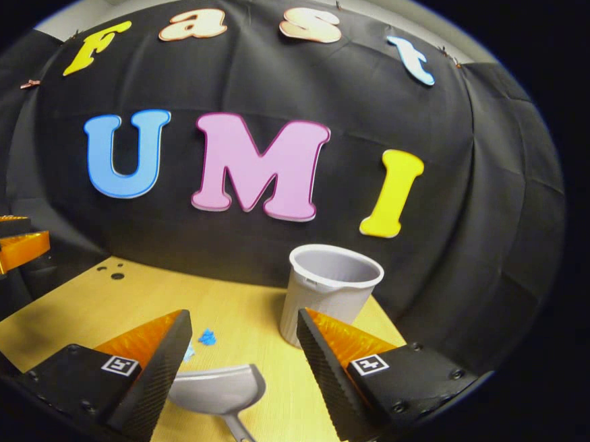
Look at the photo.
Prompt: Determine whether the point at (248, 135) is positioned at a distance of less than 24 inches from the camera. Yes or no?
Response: yes

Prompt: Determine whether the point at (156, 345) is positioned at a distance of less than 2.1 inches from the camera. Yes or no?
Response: no

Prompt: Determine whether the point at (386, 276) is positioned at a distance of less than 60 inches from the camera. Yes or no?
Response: yes

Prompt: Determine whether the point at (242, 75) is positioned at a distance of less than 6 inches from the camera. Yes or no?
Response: no

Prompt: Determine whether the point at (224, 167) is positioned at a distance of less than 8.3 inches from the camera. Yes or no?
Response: no

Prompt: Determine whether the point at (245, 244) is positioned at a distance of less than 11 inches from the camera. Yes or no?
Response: no

